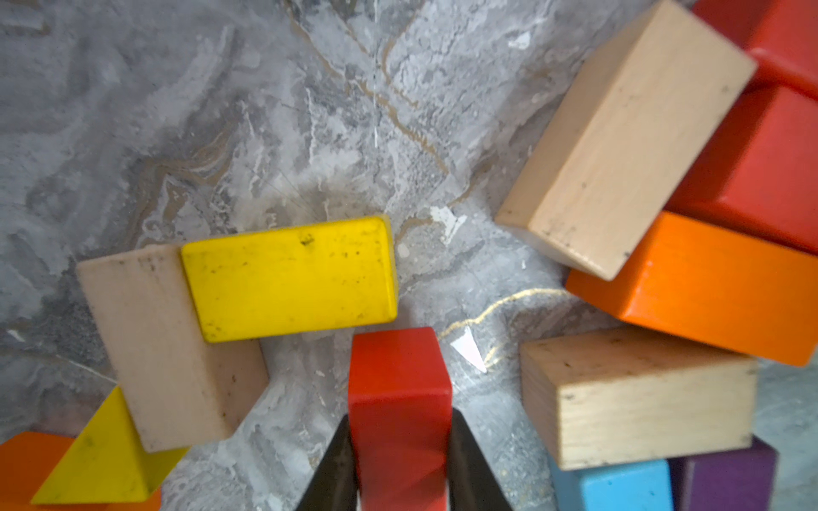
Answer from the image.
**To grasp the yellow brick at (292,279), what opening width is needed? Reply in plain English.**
I'd say 2.8 cm.

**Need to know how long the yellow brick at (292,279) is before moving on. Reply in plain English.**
About 5.8 cm.

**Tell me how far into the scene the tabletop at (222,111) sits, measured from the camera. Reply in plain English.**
The depth is 9.6 cm.

